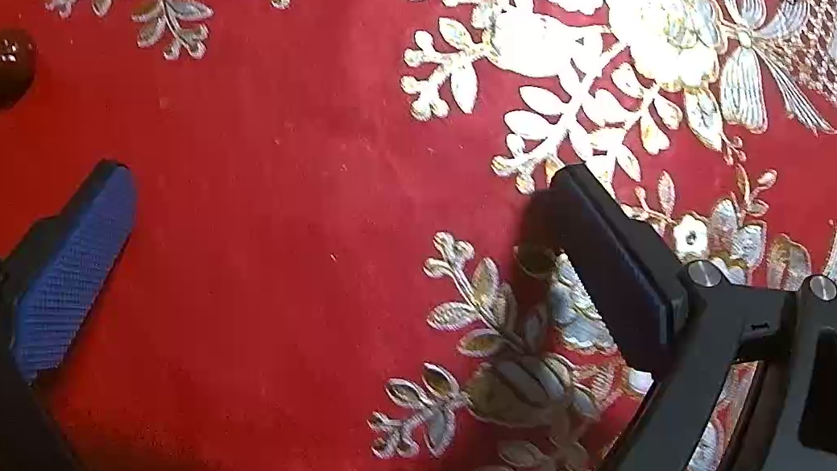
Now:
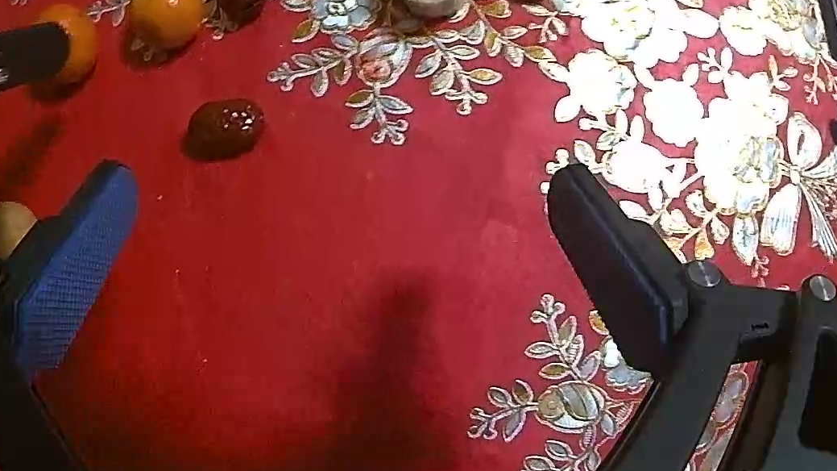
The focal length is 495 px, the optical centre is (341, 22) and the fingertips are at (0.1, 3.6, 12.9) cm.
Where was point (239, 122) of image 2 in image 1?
[0, 52]
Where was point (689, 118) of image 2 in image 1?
out of view
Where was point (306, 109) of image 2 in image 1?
[86, 32]
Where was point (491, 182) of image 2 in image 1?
[329, 86]
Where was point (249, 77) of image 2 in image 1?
[24, 8]
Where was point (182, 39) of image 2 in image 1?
out of view
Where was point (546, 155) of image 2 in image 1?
[402, 41]
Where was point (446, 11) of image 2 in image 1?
out of view
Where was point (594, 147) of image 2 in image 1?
[468, 26]
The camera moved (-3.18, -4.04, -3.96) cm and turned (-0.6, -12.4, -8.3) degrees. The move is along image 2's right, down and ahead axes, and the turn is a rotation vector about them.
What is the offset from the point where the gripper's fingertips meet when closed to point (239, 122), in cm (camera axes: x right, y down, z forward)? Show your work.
Same point in image 1: (0, 52)
Lens distortion: significant, but it mostly cancels in the depth
Corrected for the turn = (0, 52) rotated by (0.6, 12.4, 8.3) degrees = (139, 7)
Parallax in y = 7 − 122 = -115 px
Pixels from centre = 7 − 22 = -15 px
Depth = (focal length × move down − pixels from centre × move ahead) ÷ parallax = (495 × (-4.04) − (-15) × (-3.96)) ÷ (-115) = (-1999.8 − 59.4) ÷ (-115) = -2059.2 ÷ (-115) = 17.9 cm
Right of the camera = (x − centre x) × depth ÷ focal length = (239 − 341) × 17.9 ÷ 495 = -3.7 cm
Down from the camera = (y − centre y) × depth ÷ focal length = (122 − 22) × 17.9 ÷ 495 = 3.6 cm
From the fingertips = (right, down, depth) − fingertips = (-3.7, 3.6, 17.9) − (0.1, 3.6, 12.9) = (-3.8, 0.0, 5.0) cm
Between the fingers? no
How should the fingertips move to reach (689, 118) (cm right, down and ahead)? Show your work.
Same point in image 1: out of view, so can't triangulate
Depth ≈ 16.3 cm
Right of the camera ≈ 14.2 cm
Down from the camera ≈ 3.9 cm
From the fingertips = (right, down, depth) − fingertips = (14.2, 3.9, 16.3) − (0.1, 3.6, 12.9) = (14.1, 0.3, 3.4) cm
Between the fingers? no
